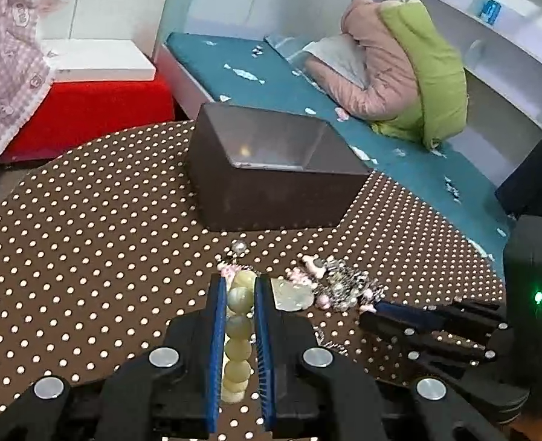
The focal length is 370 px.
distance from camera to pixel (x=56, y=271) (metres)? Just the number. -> 0.216
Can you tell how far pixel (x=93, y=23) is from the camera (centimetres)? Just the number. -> 118.3
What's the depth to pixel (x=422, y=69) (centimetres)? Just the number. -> 126.7
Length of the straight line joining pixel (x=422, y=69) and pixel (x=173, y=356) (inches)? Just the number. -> 57.8
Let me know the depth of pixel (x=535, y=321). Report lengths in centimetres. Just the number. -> 15.7
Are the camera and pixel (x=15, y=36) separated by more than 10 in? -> Yes
